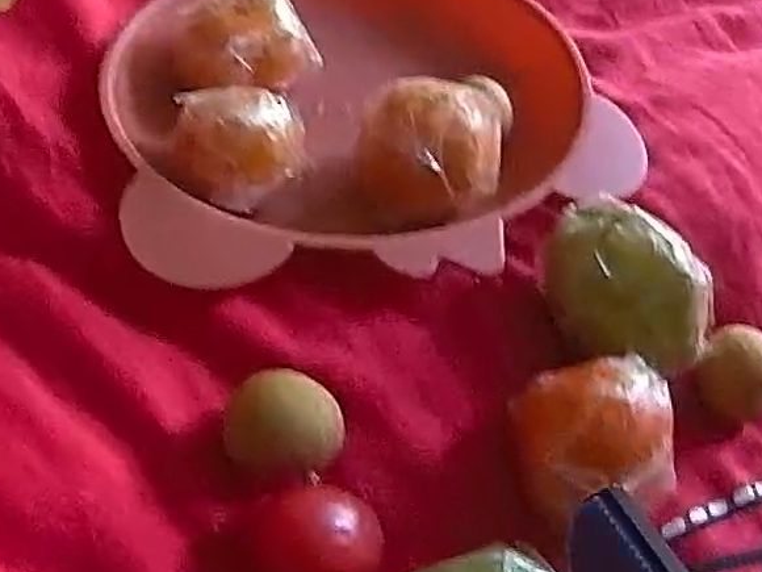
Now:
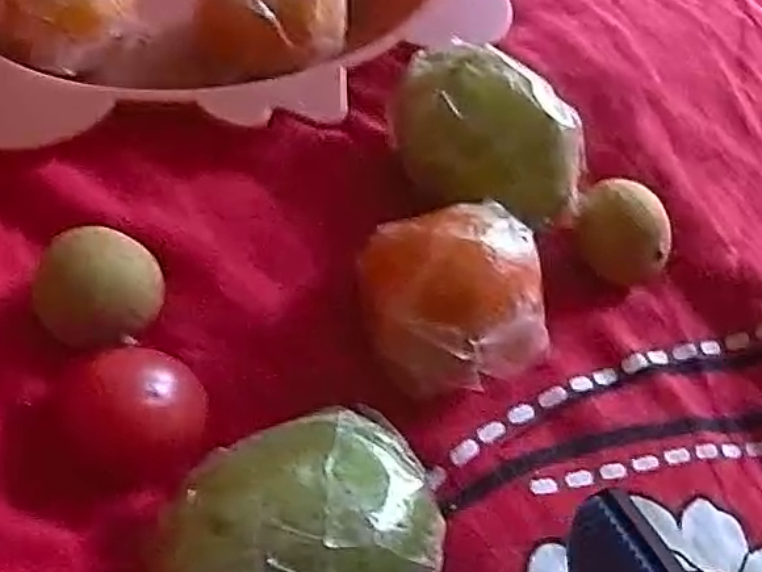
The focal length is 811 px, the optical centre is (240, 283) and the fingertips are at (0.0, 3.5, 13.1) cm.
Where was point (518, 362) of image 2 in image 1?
[649, 500]
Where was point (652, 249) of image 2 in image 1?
out of view
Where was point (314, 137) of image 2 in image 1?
[472, 283]
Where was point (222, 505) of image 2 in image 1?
out of view
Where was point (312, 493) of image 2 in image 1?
out of view
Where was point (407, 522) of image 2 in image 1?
out of view
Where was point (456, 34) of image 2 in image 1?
[602, 188]
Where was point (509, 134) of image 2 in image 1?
[651, 293]
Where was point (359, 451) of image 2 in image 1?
out of view
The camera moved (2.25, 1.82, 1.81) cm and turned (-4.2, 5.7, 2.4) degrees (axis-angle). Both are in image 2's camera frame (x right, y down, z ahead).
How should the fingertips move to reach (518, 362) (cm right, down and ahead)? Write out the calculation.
Match in image 1: (649, 500)
Lens distortion: too large to triangulate
Estimated depth ≈ 15.7 cm
Right of the camera ≈ 5.6 cm
Down from the camera ≈ 1.6 cm
Offset = (right, down, depth) - fingertips = (5.6, 1.6, 15.7) - (0.0, 3.5, 13.1) = (5.6, -1.9, 2.6) cm
Between the fingers? no
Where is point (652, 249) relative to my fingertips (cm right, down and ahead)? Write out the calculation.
Match in image 1: out of view, so can't triangulate
Estimated depth ≈ 18.0 cm
Right of the camera ≈ 10.1 cm
Down from the camera ≈ -0.8 cm
Offset = (right, down, depth) - fingertips = (10.1, -0.8, 18.0) - (0.0, 3.5, 13.1) = (10.1, -4.3, 4.9) cm
Between the fingers? no
